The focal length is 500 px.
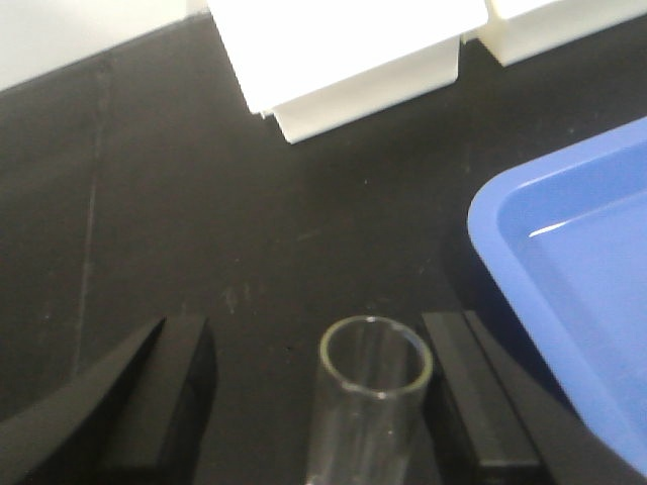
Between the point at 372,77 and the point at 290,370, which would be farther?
the point at 372,77

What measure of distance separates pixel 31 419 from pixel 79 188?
15.26 inches

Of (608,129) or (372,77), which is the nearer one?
(608,129)

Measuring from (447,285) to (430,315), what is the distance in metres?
0.17

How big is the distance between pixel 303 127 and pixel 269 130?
0.04m

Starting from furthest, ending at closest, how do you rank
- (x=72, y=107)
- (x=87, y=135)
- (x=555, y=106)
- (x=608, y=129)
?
(x=72, y=107) → (x=87, y=135) → (x=555, y=106) → (x=608, y=129)

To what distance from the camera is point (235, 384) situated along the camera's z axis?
26.0 centimetres

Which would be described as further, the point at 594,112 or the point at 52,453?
the point at 594,112

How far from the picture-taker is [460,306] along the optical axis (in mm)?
254

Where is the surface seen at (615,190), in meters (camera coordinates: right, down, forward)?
(0.155, -0.016, 0.256)

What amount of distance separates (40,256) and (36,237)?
0.02m

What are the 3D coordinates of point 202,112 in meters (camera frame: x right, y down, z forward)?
(-0.099, -0.097, 0.439)

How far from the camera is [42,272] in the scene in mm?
366

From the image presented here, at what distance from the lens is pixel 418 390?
0.09 meters

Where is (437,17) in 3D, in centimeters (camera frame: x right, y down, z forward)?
(7.7, -12.7, 30.8)

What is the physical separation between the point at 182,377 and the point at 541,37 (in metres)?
0.34

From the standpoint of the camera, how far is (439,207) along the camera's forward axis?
0.969ft

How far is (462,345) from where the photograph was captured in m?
0.10

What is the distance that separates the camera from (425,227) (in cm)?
29.0

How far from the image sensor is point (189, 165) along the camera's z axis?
1.299ft

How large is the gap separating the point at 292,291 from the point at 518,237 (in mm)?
127

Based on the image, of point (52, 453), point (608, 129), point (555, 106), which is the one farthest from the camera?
point (555, 106)

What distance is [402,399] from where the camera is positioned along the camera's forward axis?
0.10 meters
